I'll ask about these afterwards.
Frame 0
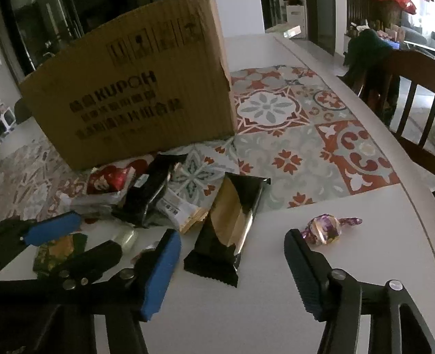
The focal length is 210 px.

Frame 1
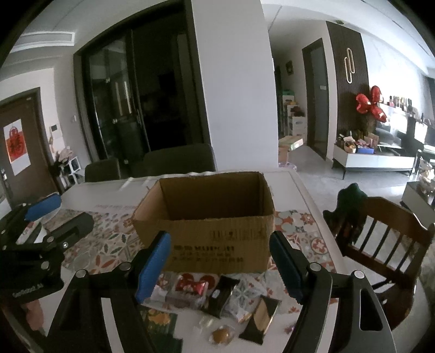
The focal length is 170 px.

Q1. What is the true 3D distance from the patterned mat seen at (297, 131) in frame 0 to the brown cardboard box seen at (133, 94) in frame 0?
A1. Approx. 17.1 cm

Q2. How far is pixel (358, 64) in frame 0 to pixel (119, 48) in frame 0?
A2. Approx. 39.4 cm

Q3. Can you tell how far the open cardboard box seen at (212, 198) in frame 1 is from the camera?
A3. Approx. 37.6 cm

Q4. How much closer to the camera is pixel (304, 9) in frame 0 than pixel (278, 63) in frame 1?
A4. 100.3 cm

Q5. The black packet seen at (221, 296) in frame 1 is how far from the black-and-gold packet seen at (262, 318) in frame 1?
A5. Approx. 8.3 cm

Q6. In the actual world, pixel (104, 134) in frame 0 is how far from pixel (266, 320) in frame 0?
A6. Approx. 22.8 cm

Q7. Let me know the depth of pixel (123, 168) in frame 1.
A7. Approx. 181.2 cm

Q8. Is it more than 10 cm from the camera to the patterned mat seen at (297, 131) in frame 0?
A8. Yes

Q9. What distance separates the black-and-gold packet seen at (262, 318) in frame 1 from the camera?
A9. Approx. 20.1 cm

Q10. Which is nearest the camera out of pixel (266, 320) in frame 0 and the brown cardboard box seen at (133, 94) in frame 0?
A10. Pixel (266, 320) in frame 0

